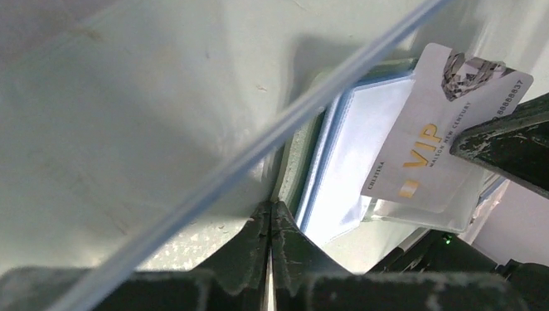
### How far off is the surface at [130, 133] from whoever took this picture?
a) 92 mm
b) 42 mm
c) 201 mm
a

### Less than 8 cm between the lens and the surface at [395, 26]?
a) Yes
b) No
b

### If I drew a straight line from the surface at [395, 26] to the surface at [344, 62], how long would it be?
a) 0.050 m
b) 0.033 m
b

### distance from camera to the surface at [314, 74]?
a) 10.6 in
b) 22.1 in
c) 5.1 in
c

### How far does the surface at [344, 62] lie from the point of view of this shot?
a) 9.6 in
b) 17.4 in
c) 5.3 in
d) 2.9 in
c

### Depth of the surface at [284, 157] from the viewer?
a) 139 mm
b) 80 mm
a

